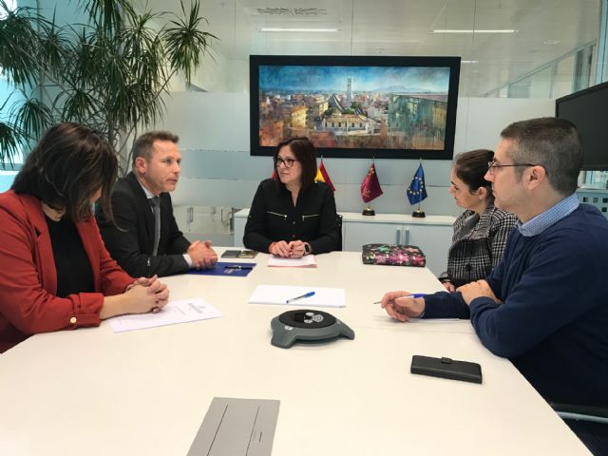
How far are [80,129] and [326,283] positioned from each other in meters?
1.14

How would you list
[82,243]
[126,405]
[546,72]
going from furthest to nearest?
[546,72] > [82,243] > [126,405]

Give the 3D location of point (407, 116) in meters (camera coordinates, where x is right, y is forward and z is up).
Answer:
(1.08, 4.75, 1.17)

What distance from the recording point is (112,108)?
13.3ft

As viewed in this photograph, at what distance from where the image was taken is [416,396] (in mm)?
1057

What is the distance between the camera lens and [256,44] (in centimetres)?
494

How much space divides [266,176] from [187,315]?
357 centimetres

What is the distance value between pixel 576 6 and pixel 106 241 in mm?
4960

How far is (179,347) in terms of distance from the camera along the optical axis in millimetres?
1292

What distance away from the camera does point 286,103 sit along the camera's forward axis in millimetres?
4832

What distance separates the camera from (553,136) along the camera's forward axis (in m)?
1.38

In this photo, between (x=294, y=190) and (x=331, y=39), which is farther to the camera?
(x=331, y=39)

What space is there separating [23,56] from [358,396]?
4062mm

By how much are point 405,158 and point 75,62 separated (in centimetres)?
329

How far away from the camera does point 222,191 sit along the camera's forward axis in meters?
5.10

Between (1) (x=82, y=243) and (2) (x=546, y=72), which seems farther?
(2) (x=546, y=72)

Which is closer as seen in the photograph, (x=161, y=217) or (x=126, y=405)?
(x=126, y=405)

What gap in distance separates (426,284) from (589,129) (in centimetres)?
184

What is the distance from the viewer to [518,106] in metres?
4.71

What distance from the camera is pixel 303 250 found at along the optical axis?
8.16 ft

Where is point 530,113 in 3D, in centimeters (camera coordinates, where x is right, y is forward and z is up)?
(236, 472, 119)

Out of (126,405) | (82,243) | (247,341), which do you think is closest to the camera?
(126,405)

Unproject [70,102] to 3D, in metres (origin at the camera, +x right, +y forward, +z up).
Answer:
(-2.06, 4.01, 1.11)
